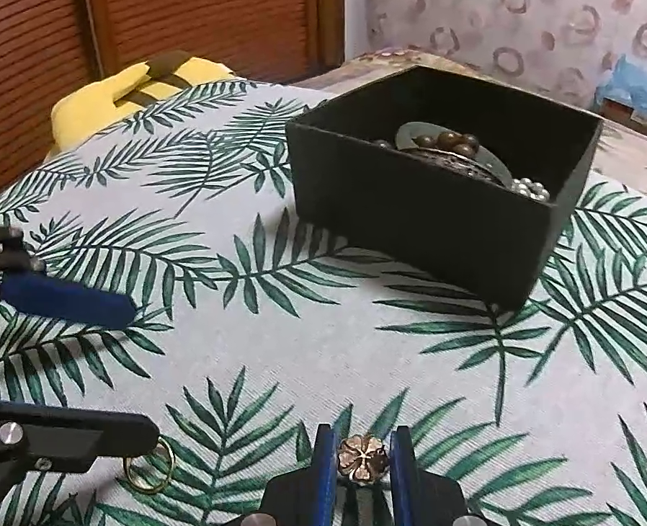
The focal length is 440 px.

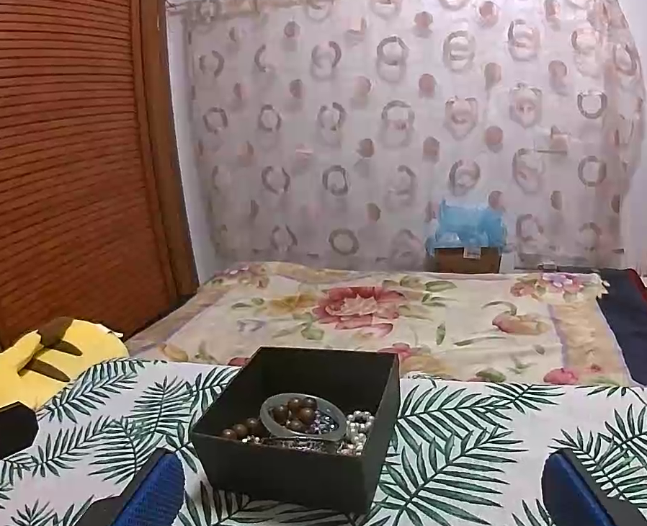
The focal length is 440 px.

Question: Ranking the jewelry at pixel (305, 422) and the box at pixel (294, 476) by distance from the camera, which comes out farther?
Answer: the jewelry

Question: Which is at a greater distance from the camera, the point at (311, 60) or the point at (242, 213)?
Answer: the point at (242, 213)

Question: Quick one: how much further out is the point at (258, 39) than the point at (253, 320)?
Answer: 820 mm

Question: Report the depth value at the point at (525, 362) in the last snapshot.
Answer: 902 mm

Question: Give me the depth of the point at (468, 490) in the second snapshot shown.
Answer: 269 mm

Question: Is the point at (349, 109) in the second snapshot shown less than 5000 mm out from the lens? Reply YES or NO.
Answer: YES

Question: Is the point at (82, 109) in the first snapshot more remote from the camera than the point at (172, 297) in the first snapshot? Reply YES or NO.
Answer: YES

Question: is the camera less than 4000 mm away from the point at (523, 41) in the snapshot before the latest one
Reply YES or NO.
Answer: YES

